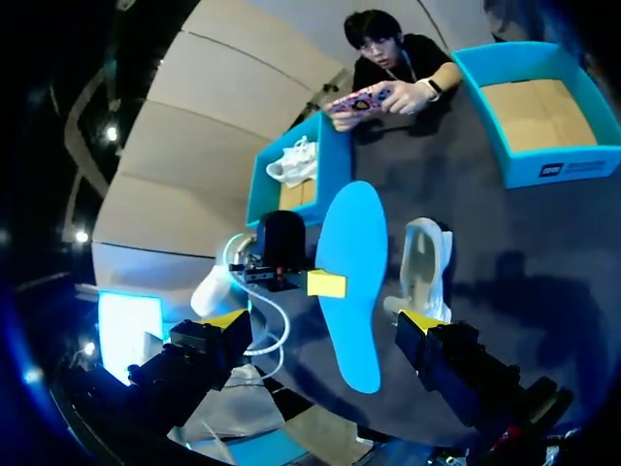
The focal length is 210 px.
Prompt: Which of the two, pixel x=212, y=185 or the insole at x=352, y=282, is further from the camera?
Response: pixel x=212, y=185

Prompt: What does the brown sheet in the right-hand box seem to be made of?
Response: It seems to be made of cardboard.

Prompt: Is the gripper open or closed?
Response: It is open.

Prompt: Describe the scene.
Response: A gripper with yellow-tipped fingers is over a dark table with a flat blue sole-shaped piece and a white shoe on it. Two blue boxes are nearby, one with white footwear inside. Behind the table, a person in a black shirt holds up a phone in a patterned case.

